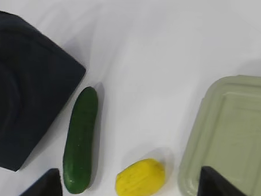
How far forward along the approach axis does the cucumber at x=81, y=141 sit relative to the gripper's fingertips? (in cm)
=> 28.7 cm.
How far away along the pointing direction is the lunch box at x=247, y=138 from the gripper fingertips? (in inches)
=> 5.3 in.
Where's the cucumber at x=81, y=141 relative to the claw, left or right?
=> Left.
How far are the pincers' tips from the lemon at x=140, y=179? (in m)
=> 0.226 m.
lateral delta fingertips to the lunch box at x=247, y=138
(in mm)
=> Right: 114 mm.
